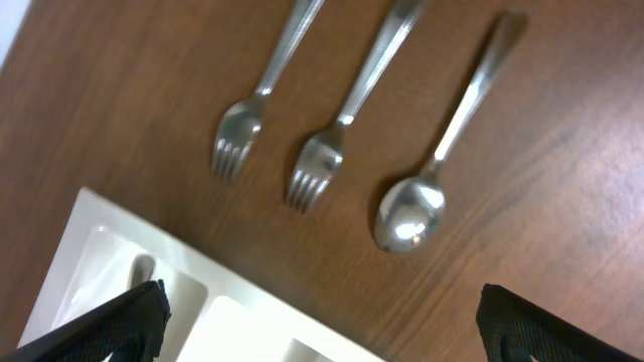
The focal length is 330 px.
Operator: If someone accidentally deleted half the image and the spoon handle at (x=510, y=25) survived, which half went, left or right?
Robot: Left.
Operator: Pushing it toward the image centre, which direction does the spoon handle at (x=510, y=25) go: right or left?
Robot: Left.
